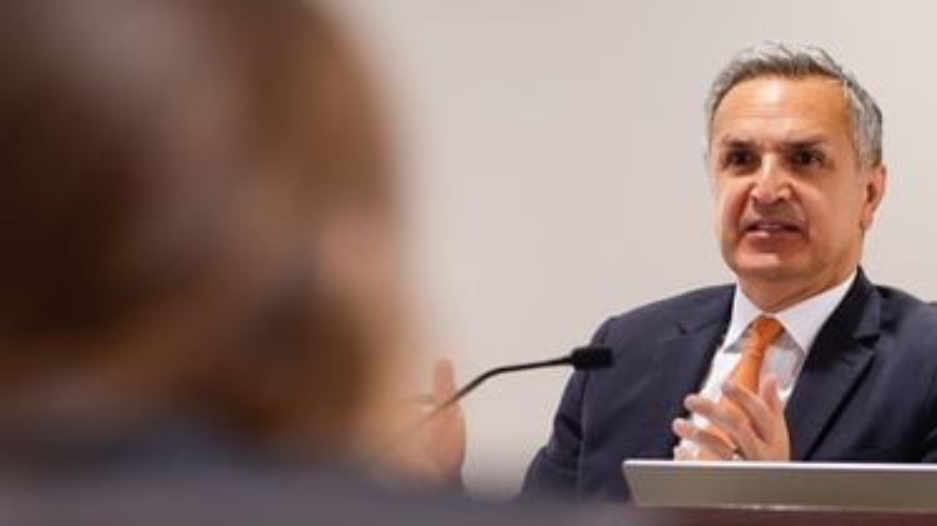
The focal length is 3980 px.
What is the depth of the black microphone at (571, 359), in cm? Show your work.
Edges: (434, 407), (613, 357)
Physical size across the line of sight ≈ 24.7 cm
Apparent size = √((613 − 434)² + (407 − 357)²) = 186 px
Distance = focal length × physical size ÷ apparent size = 3980 × 24.7 ÷ 186 = 528.5 cm
